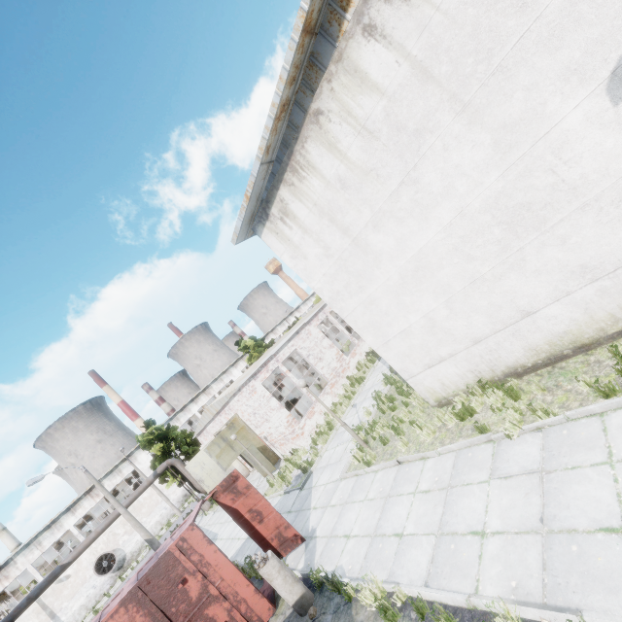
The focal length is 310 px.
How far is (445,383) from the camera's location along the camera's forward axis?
8.78 m

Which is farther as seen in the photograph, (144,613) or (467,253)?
(144,613)

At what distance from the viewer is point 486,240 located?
6480 mm

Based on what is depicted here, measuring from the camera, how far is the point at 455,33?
5.20 m

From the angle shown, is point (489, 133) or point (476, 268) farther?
point (476, 268)

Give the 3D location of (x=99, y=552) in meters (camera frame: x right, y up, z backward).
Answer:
(-23.64, -27.01, -34.78)

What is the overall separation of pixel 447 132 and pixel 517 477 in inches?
253

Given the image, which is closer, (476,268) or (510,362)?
(476,268)

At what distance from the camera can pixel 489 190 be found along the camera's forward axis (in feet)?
19.8

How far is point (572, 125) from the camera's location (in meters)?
5.02

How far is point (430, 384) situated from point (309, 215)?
593 centimetres

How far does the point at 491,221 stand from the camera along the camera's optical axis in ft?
20.6

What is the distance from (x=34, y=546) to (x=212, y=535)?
96.6ft

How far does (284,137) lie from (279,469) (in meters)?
16.8

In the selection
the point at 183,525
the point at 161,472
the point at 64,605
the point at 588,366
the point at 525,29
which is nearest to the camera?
the point at 525,29

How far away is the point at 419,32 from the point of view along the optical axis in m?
5.43

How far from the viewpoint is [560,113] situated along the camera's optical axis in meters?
5.02

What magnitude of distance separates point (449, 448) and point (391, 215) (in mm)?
5705

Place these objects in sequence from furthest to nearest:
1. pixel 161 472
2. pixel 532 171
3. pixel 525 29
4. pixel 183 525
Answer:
pixel 161 472 → pixel 183 525 → pixel 532 171 → pixel 525 29

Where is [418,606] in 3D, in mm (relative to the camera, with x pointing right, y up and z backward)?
(1700, -4683, -4922)

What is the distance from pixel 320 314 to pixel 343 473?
43.9 feet

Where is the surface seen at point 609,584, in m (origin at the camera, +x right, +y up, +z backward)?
(3.41, -3.12, -3.55)

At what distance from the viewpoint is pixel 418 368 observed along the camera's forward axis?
29.6ft
